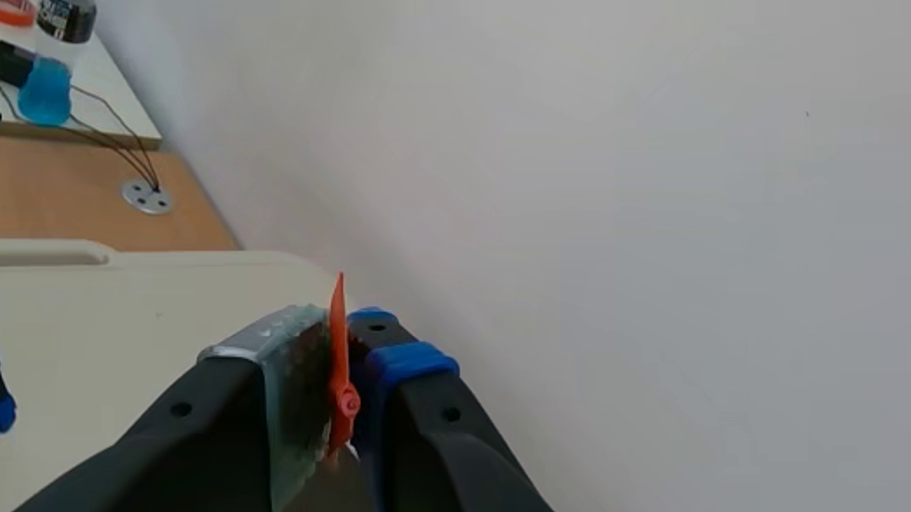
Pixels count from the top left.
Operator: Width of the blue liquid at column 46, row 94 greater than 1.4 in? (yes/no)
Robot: Yes
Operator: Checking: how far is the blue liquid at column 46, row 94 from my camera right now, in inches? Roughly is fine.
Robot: 38
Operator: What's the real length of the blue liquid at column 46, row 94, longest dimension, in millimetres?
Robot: 90
